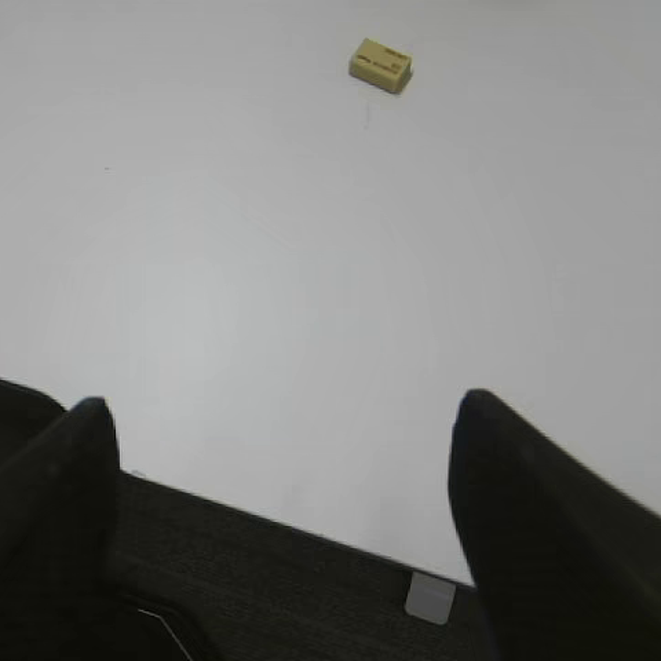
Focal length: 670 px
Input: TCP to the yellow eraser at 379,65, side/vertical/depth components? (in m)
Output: right: 0.059 m, up: 0.037 m, forward: 0.316 m
